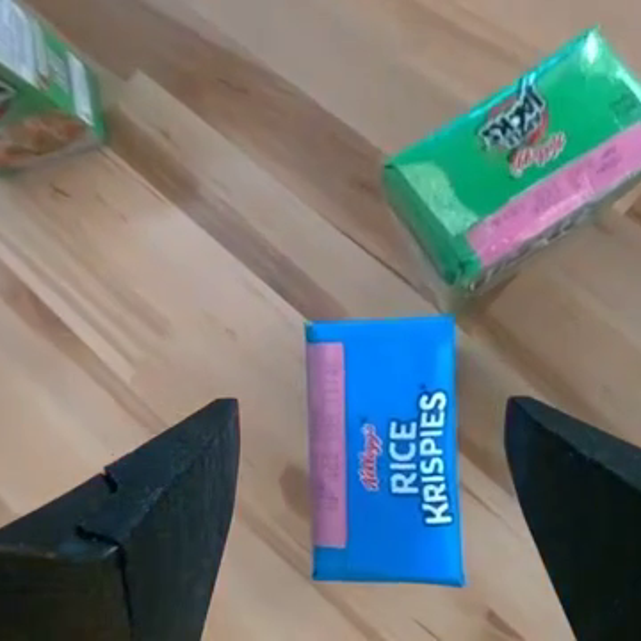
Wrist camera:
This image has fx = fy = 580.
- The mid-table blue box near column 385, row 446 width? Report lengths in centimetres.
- Looks like 3.9 cm.
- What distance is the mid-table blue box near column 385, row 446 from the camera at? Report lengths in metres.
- Roughly 0.150 m.
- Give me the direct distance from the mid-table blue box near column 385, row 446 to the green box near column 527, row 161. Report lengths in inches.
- Looks like 3.3 in.
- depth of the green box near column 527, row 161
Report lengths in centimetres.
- Approximately 15.2 cm.
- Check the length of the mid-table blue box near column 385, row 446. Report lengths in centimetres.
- Roughly 6.8 cm at its longest.
